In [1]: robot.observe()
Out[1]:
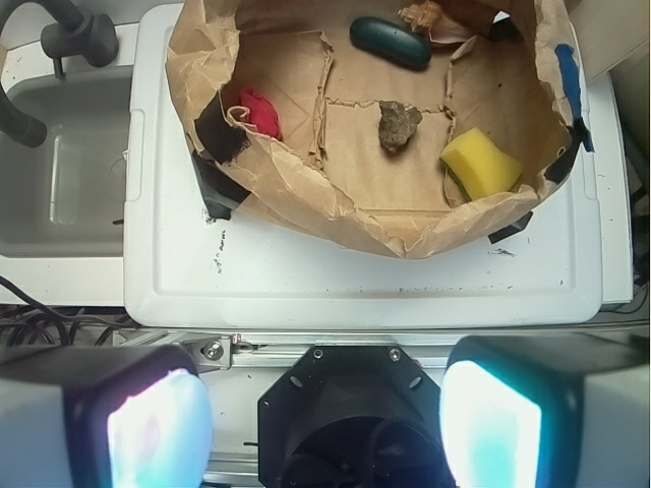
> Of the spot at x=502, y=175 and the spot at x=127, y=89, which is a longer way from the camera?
The spot at x=127, y=89.
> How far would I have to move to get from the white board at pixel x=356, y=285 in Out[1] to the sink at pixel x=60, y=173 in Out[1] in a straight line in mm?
Around 362 millimetres.
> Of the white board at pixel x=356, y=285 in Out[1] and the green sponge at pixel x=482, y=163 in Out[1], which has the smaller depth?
The green sponge.
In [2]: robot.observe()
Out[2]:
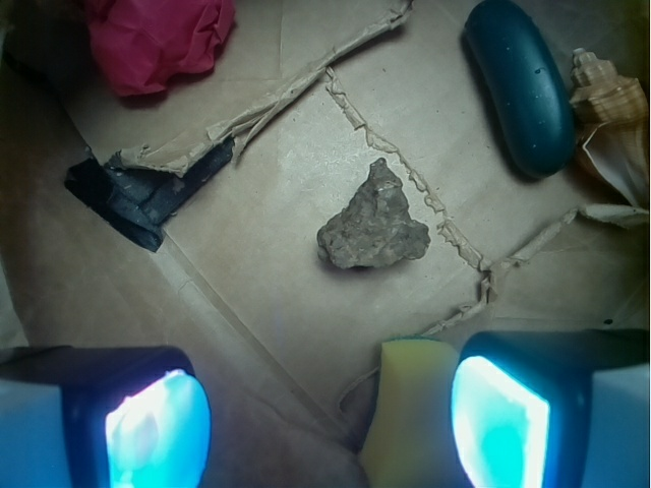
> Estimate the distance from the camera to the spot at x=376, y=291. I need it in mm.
Around 134 millimetres.
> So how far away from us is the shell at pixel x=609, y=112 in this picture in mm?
Around 105 millimetres.
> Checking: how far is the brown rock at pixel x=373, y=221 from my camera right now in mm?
Around 105 millimetres.
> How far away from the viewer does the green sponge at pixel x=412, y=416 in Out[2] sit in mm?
Around 98 millimetres.
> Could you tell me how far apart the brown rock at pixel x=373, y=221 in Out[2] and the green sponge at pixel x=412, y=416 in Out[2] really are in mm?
Around 60 millimetres.
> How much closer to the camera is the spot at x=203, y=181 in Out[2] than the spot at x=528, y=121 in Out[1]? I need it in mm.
128 millimetres.
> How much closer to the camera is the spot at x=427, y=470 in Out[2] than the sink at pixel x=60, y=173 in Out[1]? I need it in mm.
275 millimetres.
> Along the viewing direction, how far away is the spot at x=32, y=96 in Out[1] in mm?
Around 329 millimetres.
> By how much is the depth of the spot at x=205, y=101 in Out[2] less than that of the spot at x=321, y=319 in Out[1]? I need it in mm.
139 millimetres.
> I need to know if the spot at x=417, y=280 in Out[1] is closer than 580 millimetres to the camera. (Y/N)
Y.
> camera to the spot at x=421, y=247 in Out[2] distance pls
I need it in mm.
Around 109 millimetres.
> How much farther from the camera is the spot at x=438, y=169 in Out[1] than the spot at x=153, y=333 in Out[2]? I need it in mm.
150 millimetres.
